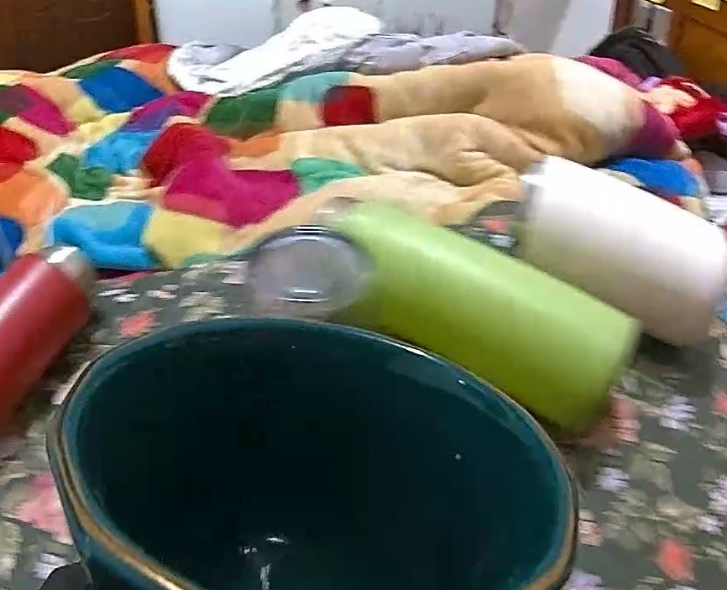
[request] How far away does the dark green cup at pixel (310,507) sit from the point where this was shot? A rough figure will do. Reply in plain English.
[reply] It's about 11 centimeters away.
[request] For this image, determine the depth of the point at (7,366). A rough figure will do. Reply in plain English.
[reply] I'd estimate 21 centimeters.
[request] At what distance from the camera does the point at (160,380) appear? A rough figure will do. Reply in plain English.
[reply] It's 9 centimeters away.
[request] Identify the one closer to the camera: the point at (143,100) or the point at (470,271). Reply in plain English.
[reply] The point at (470,271) is closest.
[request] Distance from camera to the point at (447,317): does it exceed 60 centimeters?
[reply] No.
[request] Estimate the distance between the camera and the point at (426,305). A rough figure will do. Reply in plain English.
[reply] 25 centimeters from the camera.
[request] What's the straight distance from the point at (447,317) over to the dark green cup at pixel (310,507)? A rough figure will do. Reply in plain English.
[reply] I'd say 15 centimeters.
